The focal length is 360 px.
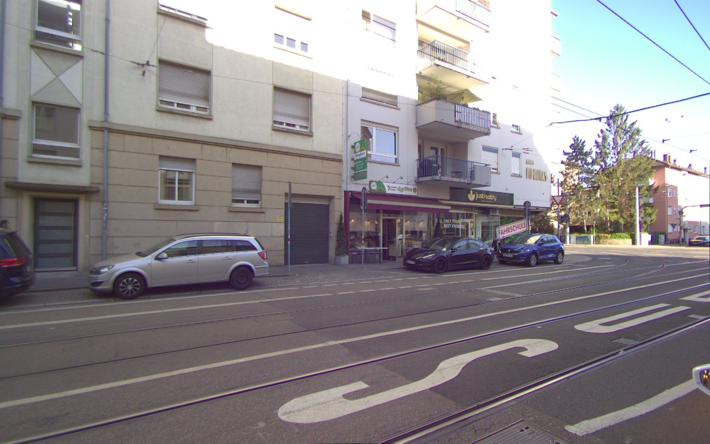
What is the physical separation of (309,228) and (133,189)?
6.81 metres

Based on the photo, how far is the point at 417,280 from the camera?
11.4 m

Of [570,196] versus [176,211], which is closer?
[176,211]

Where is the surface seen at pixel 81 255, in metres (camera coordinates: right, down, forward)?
(-8.65, 0.93, 11.40)

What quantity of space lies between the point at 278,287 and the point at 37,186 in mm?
7881

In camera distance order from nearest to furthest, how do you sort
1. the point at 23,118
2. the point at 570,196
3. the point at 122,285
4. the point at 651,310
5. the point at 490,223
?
1. the point at 651,310
2. the point at 122,285
3. the point at 23,118
4. the point at 490,223
5. the point at 570,196

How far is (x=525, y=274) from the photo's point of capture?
40.7 feet

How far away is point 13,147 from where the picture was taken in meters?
10.5

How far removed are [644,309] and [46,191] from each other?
1549 cm

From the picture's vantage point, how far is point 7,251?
765 centimetres

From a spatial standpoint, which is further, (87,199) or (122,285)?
(87,199)

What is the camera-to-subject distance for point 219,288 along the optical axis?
33.4ft

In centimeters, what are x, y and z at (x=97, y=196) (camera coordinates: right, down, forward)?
(-832, -87, 1161)

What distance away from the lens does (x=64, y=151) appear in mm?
12788

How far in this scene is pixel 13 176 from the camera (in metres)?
10.5

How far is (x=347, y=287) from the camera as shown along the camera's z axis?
391 inches

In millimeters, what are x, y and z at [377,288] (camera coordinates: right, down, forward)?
(509, 1575, 9449)

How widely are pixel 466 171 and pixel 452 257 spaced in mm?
8141

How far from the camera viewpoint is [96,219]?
11.6 meters

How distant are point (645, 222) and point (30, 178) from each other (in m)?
74.6

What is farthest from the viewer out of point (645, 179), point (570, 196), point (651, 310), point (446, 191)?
point (570, 196)

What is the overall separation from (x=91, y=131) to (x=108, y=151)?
0.70 metres

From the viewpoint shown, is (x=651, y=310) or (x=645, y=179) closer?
(x=651, y=310)
